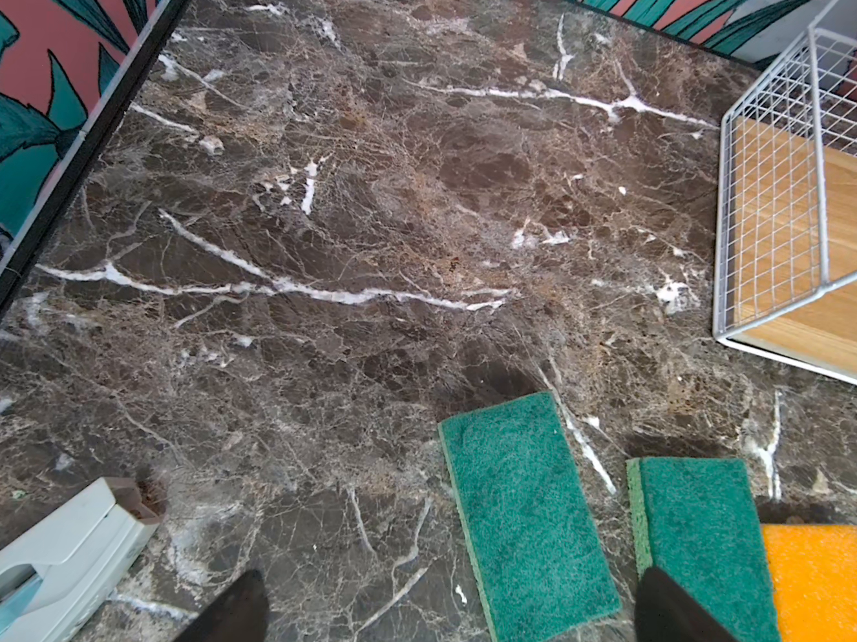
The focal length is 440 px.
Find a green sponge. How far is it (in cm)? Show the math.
Position in the image: (535, 549)
Opposite edges: (466, 540), (585, 502)
Size in the image = sqrt((585 - 466)^2 + (540 - 502)^2) = 125 px
Actual size ≈ 7.1 cm
Distance from the camera = focal length * actual size / size in the image = 440 * 7.1 / 125 = 25.0 cm
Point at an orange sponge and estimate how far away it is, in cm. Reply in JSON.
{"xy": [832, 624], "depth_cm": 24.7}
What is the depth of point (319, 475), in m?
0.249
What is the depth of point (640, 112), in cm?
36.7
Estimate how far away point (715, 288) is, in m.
0.321
